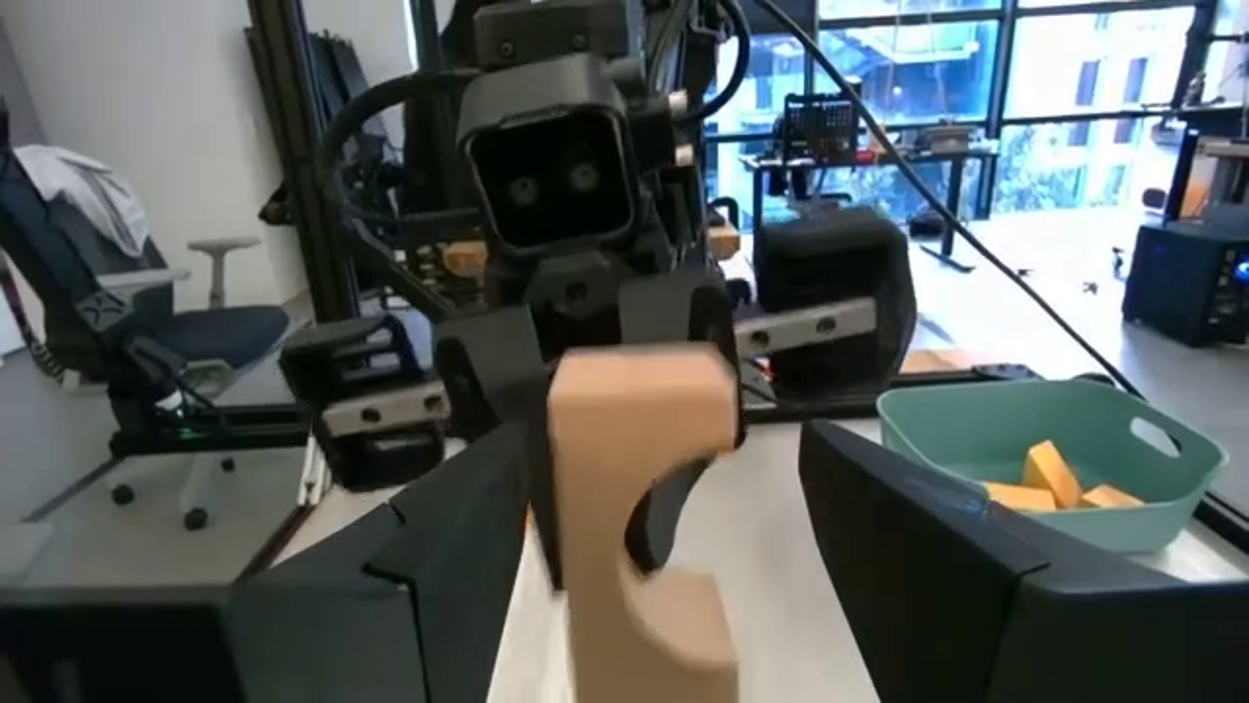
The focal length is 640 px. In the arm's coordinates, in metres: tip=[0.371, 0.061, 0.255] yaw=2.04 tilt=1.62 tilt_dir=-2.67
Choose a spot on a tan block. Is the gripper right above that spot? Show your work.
Tan block: at (635, 450)
Spot straight below the gripper: (680, 453)
Gap right in the picture ~ -0.008 m
Gap up in the picture ~ 0.000 m
Picture right, in the arm's axes = (cos(yaw), sin(yaw)) = (cos(2.04), sin(2.04)) = (-0.452, 0.892)
Picture up, in the arm's axes = (-sin(yaw), cos(yaw)) = (-0.892, -0.452)
Move = gap right * picture right + gap up * picture up = -0.008 * (-0.452, 0.892) + 0.000 * (-0.892, -0.452) = (0.004, -0.007) m
Target = tip + move = (0.371, 0.061) + (0.004, -0.007) = (0.375, 0.054) m
Distance to move = sqrt(0.004**2 + (-0.007)**2) = 0.008 m
Lined up (within 0.02 m)? 0.008 < 0.02, so yes
